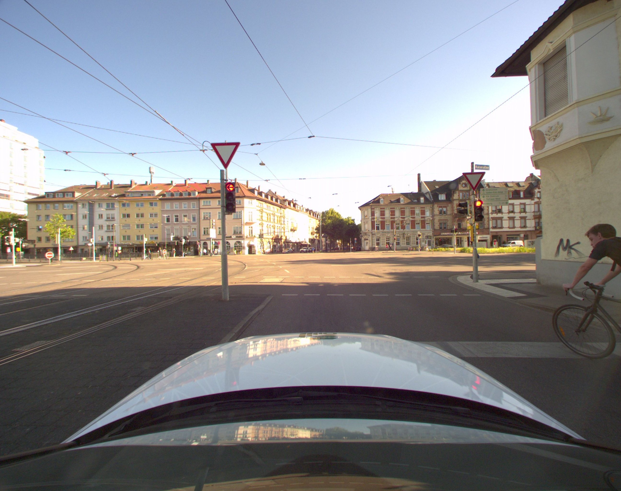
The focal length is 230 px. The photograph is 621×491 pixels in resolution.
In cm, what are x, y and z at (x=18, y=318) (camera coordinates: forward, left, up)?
(485, 620, -152)

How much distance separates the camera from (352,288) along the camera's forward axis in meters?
7.92

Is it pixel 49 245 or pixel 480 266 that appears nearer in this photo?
pixel 480 266

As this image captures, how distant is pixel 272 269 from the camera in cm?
1411

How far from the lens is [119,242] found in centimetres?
5847

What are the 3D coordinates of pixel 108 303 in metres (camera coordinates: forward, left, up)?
(6.13, 5.44, -1.56)

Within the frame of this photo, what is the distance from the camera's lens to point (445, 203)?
57058 millimetres

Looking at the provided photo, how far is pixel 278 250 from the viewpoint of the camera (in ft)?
236

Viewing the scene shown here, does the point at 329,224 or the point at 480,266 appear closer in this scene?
the point at 480,266

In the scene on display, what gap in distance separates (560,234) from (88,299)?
13972 millimetres

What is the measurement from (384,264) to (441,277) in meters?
6.63

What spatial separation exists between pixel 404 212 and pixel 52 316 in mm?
60116

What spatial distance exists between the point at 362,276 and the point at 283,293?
15.8ft

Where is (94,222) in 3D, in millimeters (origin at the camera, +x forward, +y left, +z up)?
(58606, 55628, 5321)

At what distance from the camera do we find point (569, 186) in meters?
6.70

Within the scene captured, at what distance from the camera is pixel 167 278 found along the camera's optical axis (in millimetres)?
11036

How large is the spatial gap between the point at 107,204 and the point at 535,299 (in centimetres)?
7963

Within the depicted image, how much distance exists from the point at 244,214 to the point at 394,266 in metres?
49.2

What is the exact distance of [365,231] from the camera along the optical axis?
58410 mm

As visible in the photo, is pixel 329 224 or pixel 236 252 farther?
pixel 329 224

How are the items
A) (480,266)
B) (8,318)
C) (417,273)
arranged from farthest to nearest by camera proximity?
(480,266), (417,273), (8,318)

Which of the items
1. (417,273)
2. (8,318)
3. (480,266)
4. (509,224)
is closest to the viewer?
(8,318)

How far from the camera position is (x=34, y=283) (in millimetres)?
10796
